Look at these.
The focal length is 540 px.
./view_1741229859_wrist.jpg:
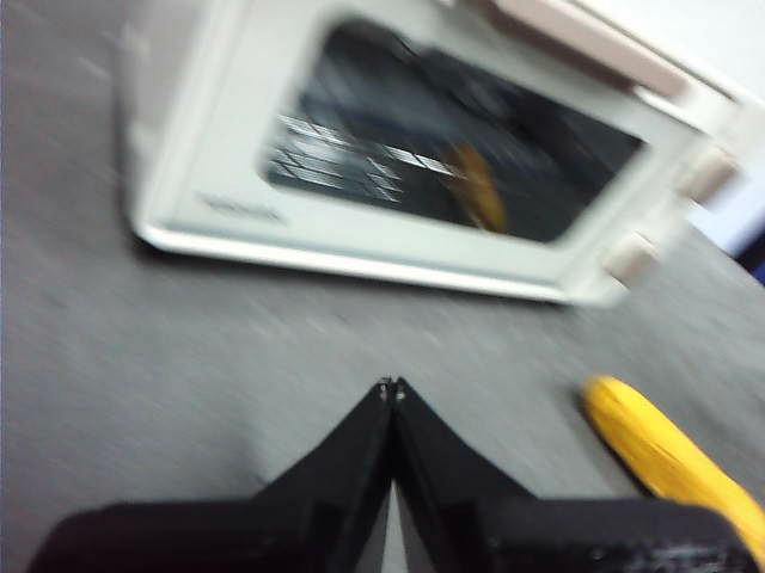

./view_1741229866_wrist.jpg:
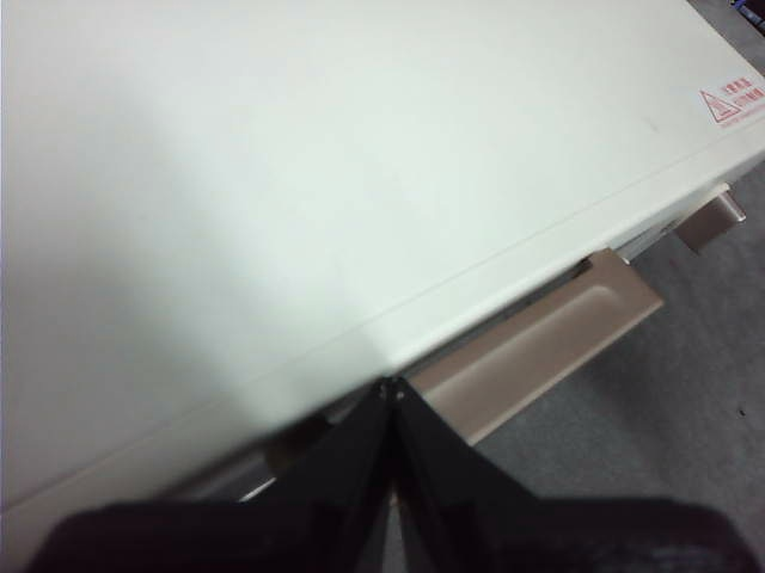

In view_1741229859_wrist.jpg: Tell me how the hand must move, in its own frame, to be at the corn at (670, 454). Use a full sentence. Using the gripper's own axes, the move from the fingertips to the corn at (670, 454) is 161mm to the right, 132mm down and 159mm forward.
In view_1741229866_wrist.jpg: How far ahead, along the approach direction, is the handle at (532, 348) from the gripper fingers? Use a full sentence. The axial distance from the jaws to the handle at (532, 348) is 37mm.
